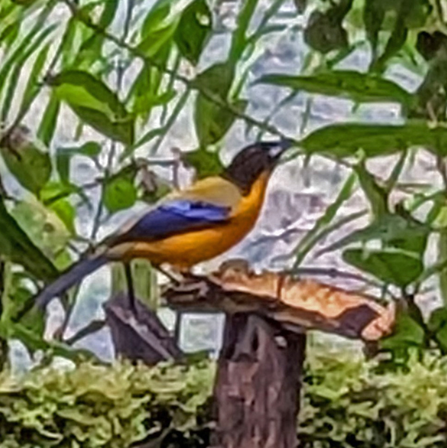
Question: how far away is the wooden perch at (x=284, y=301) from the camera in this shot
I need it in meters.
Answer: 1.48 m

Question: Less than 1.2 m from the camera: is that where the bird is? Yes or no?
Answer: no

Question: Let me check the distance from the green leaf at (x=343, y=85) to the wooden perch at (x=284, y=301). I need it in meters.
Answer: 0.16 m

Question: camera to the spot at (x=227, y=25) distance pls
I need it in meters.
Answer: 1.69 m

Question: How far is the green leaf at (x=343, y=85) from me, looking through this camera? I need it in meters.
Answer: 1.55 m

Question: Where along the depth axis is the spot at (x=68, y=347), counting from the camera? I need it in meters.
Answer: 1.69 m

Question: Please give distance of the spot at (x=94, y=181) from the bird at (x=186, y=222). I need it in meters.
Answer: 0.19 m

Question: Where along the depth axis is the spot at (x=74, y=14), counting from the camera? I need it in meters.
Answer: 1.66 m

